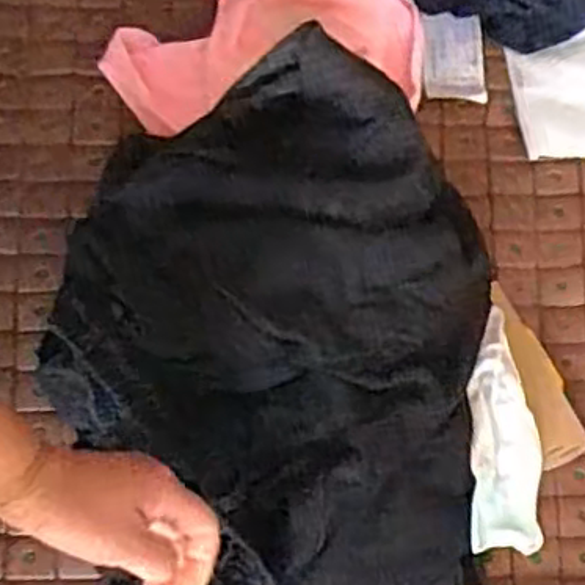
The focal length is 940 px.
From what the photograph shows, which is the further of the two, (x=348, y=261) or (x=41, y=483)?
(x=348, y=261)

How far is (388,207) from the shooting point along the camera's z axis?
63.1 centimetres

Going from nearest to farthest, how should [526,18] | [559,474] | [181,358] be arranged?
[181,358]
[559,474]
[526,18]

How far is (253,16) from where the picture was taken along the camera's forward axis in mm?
790

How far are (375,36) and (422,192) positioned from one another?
211 millimetres

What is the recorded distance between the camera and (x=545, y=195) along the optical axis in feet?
2.603

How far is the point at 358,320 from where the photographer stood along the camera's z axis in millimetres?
642

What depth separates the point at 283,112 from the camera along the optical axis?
661 mm

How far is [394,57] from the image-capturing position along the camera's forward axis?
80.2 centimetres

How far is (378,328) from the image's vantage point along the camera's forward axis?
646 mm

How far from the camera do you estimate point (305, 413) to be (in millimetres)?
637

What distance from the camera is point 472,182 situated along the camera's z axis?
0.801 meters

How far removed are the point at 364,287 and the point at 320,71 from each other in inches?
5.72

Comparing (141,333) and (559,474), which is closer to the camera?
(141,333)

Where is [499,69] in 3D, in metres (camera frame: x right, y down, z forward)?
(0.176, -0.187, 0.826)

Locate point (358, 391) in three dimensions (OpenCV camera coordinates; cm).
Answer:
(4.5, 6.8, 64.5)

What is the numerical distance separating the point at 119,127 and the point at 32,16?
4.93 inches

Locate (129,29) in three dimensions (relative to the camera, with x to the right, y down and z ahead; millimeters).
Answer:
(-134, -214, 812)

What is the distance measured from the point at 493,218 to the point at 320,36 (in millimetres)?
231

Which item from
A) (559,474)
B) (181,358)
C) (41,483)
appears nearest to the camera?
(41,483)

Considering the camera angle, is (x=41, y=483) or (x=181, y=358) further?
(x=181, y=358)

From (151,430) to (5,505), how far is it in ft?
0.520

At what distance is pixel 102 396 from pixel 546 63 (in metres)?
0.473
